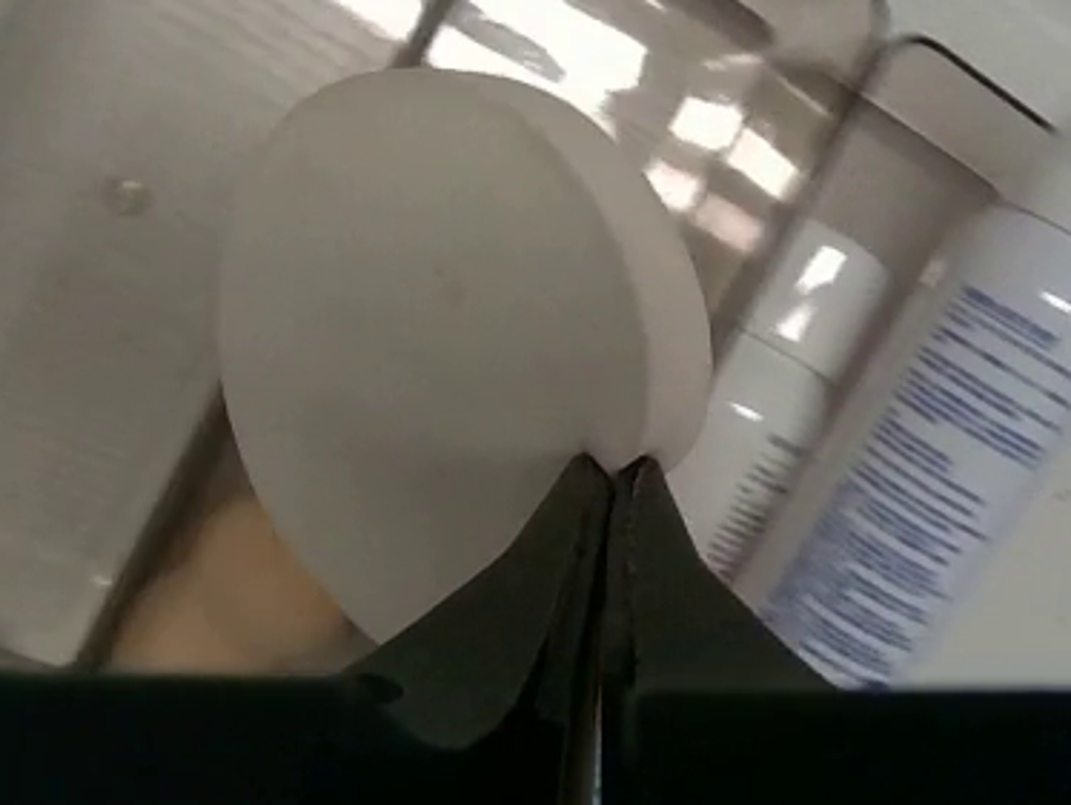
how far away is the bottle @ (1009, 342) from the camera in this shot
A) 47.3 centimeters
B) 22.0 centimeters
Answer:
B
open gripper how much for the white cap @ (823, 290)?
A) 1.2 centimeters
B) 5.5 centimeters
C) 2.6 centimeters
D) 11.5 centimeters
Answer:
C
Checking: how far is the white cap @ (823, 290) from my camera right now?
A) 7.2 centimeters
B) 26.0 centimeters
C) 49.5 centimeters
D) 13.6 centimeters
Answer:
B
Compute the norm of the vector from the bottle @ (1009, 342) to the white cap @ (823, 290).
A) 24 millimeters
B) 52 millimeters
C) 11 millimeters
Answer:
B
